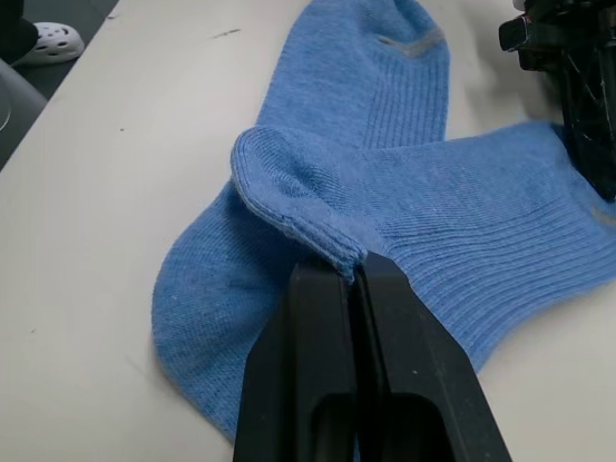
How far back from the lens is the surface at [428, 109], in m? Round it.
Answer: 0.19 meters
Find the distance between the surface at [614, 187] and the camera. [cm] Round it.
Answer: 20 centimeters
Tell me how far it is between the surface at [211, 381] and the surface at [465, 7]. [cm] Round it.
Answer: 27 centimeters
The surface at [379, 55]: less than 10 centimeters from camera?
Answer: no
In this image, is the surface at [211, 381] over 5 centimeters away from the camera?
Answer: yes
